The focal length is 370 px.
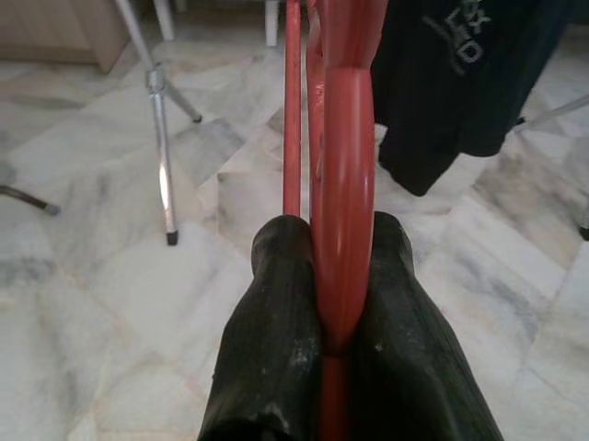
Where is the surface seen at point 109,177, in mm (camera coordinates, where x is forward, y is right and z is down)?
(980, -495, -117)

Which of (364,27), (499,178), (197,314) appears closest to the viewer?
(364,27)

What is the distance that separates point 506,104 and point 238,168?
668 millimetres

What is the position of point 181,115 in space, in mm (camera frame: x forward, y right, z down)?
(1149, -352, -332)

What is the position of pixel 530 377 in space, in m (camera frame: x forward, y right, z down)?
(0.741, 0.478, 0.316)

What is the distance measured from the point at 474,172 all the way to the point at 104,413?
107.4 cm

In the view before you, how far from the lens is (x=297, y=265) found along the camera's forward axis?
0.228 feet

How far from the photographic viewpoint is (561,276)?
0.880 metres

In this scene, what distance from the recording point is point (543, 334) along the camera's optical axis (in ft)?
2.606

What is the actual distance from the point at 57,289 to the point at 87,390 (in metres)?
0.240

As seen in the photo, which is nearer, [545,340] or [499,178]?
[545,340]

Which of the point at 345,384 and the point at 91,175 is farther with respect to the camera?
the point at 91,175

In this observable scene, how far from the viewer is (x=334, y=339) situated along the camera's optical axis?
0.203 ft

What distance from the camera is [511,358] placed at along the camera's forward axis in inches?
29.92

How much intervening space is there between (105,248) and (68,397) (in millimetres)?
322

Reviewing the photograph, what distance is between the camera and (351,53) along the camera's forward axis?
0.193 feet

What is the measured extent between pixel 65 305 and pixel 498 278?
3.183ft

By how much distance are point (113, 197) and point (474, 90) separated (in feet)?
2.783

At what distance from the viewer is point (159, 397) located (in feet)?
2.231

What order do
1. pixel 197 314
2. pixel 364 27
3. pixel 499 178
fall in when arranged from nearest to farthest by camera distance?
1. pixel 364 27
2. pixel 197 314
3. pixel 499 178

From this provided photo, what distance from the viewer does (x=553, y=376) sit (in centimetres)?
74.5

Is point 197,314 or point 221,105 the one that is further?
point 221,105

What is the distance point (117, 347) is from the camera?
72.8 cm
